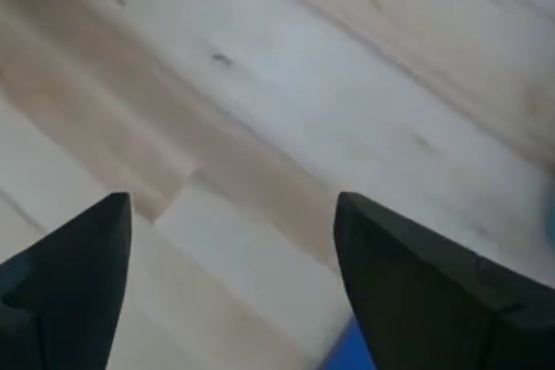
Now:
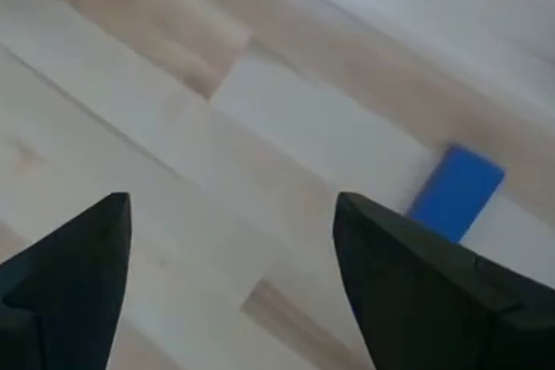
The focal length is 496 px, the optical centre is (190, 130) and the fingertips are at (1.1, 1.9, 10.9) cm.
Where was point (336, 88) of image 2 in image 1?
[273, 225]
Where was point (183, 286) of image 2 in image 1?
out of view
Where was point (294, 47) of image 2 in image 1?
[236, 182]
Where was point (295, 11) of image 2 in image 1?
[239, 149]
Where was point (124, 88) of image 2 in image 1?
[71, 203]
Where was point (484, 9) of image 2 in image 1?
[406, 168]
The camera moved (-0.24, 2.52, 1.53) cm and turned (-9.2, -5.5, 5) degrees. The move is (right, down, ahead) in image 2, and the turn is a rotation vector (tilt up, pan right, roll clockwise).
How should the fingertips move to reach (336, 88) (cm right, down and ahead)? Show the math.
Match in image 1: (273, 225)
Lens distortion: small
Without the rotation = (273, 225) rotated by (9.2, 5.5, -5) degrees = (326, 136)
Parallax in y = 136 - 88 = 48 px
Pixels from centre = 136 - 130 = 6 px
Depth = (focal length * move down - pixels from centre * move ahead) / parallax = (496 * 2.52 - 6 * 1.53) / 48 = (1249.92 - 9.18) / 48 = 1240.74 / 48 = 25.8 cm
Right of the camera = (x - centre x) * depth / focal length = (336 - 190) * 25.8 / 496 = 7.6 cm
Down from the camera = (y - centre y) * depth / focal length = (88 - 130) * 25.8 / 496 = -2.2 cm
From the fingertips = (right, down, depth) - fingertips = (7.6, -2.2, 25.8) - (1.1, 1.9, 10.9) = (6.5, -4.1, 14.9) cm
Between the fingers? no
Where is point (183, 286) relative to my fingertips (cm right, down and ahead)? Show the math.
Match in image 1: out of view, so can't triangulate
Depth by eye: about 28.7 cm
Right of the camera = (x - centre x) * depth / focal length = (183 - 190) * 28.7 / 496 = -0.4 cm
Down from the camera = (y - centre y) * depth / focal length = (286 - 130) * 28.7 / 496 = 9.0 cm
From the fingertips = (right, down, depth) - fingertips = (-0.4, 9.0, 28.7) - (1.1, 1.9, 10.9) = (-1.5, 7.1, 17.8) cm
Between the fingers? no
